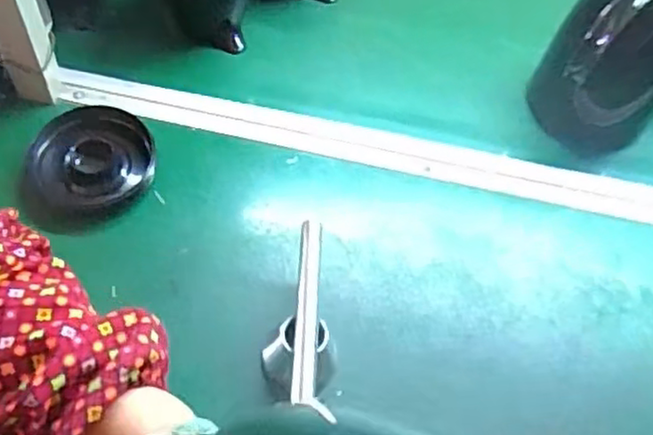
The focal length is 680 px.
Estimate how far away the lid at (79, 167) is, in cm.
67.3
